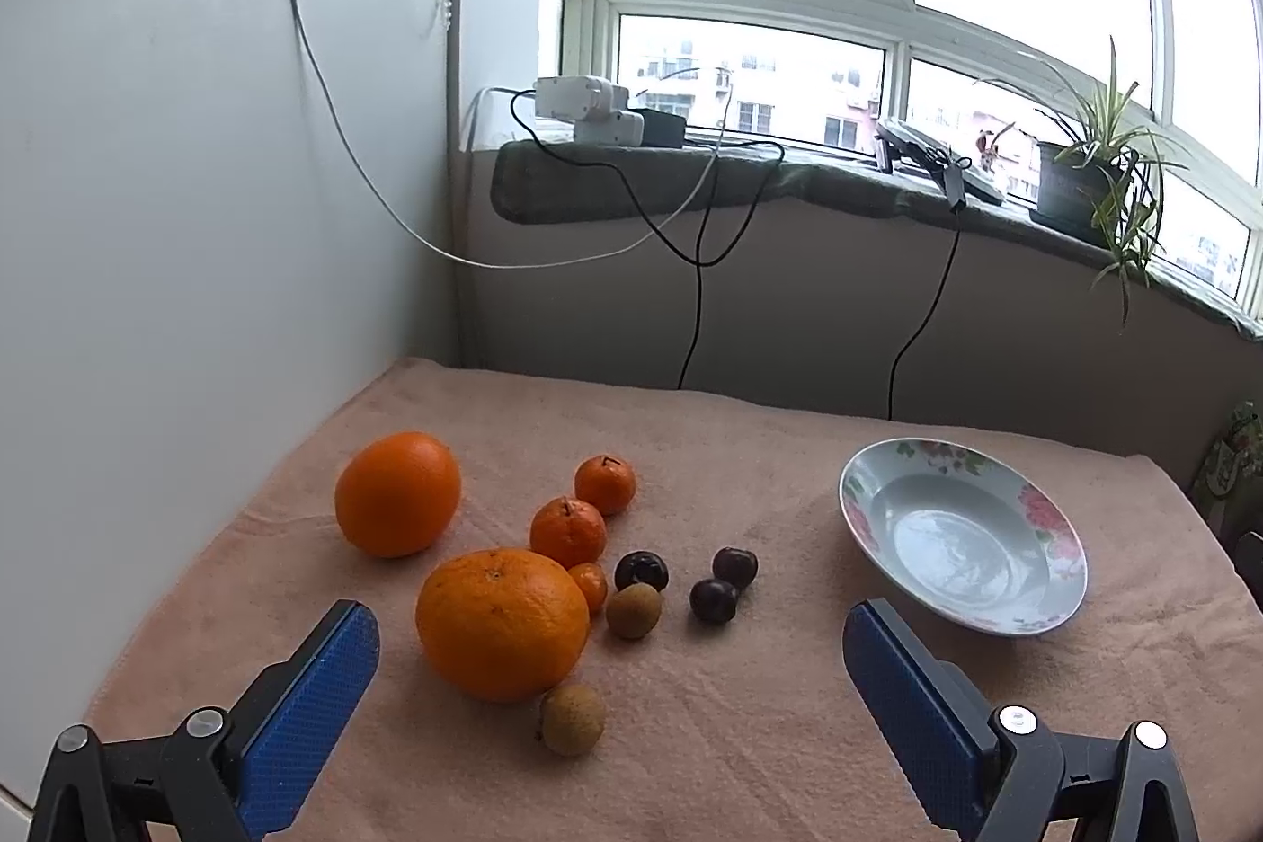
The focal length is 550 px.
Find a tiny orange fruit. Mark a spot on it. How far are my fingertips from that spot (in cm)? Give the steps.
Where the fingertips would meet: pixel (610, 587), depth ≈ 13.1 cm
Tiny orange fruit: pixel (570, 533), depth ≈ 28.3 cm
Ahead = object depth - fingertip depth = 28.3 - 13.1 = 15.2 cm
Right of the fingertips ≈ -2.1 cm
Down from the fingertips ≈ 1.2 cm
Straight-line distance = √(ahead² + right² + down²) = √(15.2² + (-2.1)² + 1.2²) = 15.4 cm
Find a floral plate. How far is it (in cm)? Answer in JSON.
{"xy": [949, 520], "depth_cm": 32.1}
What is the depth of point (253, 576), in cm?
26.2
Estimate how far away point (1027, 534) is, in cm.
29.3
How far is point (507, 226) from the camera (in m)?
0.552
